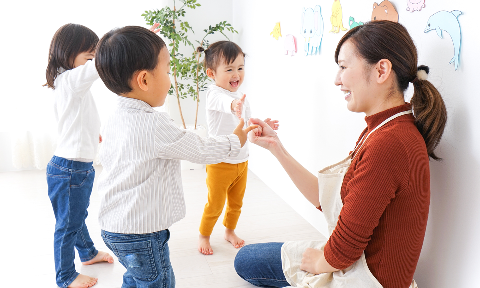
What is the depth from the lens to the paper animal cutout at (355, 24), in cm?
156.3
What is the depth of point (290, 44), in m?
2.250
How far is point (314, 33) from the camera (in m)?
1.969
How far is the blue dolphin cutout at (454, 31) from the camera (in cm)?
103.4
